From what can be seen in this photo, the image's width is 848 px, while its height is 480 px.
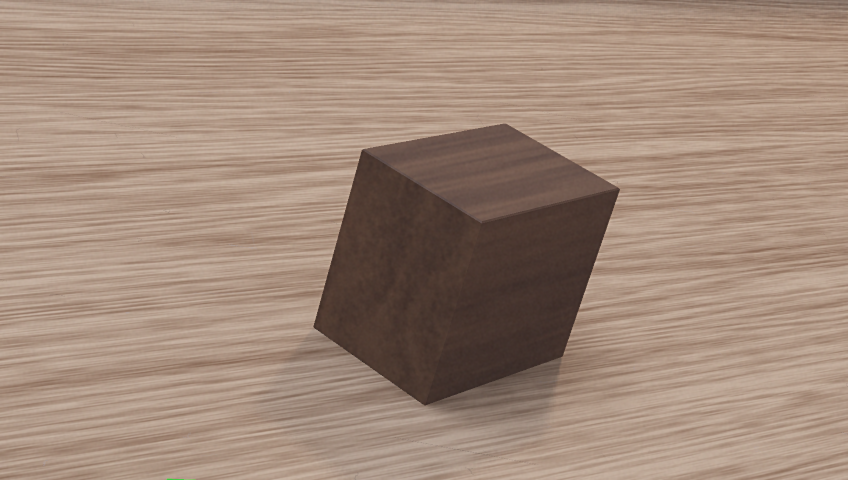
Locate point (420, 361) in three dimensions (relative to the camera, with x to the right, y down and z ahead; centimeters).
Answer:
(-0.1, 4.0, 58.7)

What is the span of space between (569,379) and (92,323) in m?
0.169

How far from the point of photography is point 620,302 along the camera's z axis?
70.3cm

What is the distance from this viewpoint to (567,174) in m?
0.617

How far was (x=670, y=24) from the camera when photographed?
3.536 ft

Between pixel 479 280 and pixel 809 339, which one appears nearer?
pixel 479 280

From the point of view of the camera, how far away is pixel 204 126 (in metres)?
0.749

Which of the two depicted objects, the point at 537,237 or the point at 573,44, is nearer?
the point at 537,237

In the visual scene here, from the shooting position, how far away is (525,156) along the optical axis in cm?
62.1

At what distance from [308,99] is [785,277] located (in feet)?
0.741

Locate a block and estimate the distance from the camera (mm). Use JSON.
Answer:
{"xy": [462, 258], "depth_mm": 568}

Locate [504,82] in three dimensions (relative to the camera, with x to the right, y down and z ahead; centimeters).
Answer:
(4.1, -7.9, 90.1)

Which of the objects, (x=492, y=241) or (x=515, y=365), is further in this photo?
(x=515, y=365)

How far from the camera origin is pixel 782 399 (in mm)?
664

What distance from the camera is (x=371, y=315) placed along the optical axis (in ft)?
1.961

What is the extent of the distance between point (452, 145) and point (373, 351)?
76 mm

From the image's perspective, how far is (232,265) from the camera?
2.109ft
